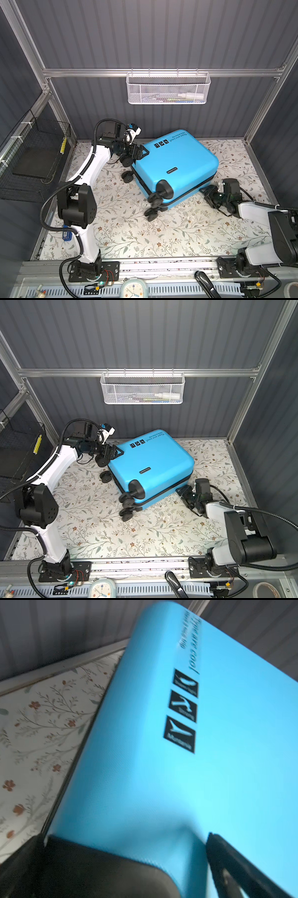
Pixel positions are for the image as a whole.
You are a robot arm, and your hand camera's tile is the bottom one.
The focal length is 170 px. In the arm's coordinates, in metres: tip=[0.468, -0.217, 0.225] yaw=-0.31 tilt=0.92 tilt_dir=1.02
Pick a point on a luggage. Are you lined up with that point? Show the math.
Luggage: at (221, 754)
Spot straight below the gripper: (123, 845)
Offset right in the picture ≈ 0.071 m
Offset up in the picture ≈ 0.053 m
Picture right, in the arm's axes = (cos(yaw), sin(yaw)) = (cos(-0.31), sin(-0.31)) = (0.952, -0.305)
Picture up, in the arm's axes = (-sin(yaw), cos(yaw)) = (0.305, 0.952)
Move = offset right × picture right + offset up × picture up = 0.071 × (0.952, -0.305) + 0.053 × (0.305, 0.952) = (0.084, 0.029) m
Goal = tip + move = (0.468, -0.217) + (0.084, 0.029) = (0.552, -0.188) m
Length of the move = √(0.084² + 0.029²) = 0.089 m
Lined up (within 0.02 m)? 0.089 ≥ 0.02, so no
